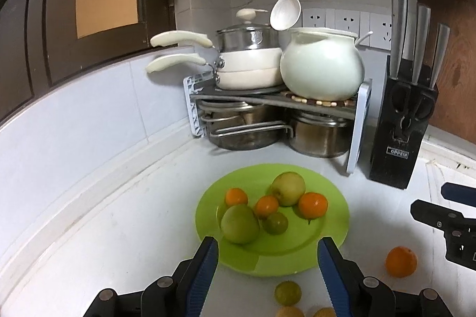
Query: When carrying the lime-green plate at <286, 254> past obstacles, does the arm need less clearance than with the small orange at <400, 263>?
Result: no
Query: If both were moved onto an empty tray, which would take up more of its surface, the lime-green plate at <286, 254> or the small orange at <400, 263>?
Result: the lime-green plate
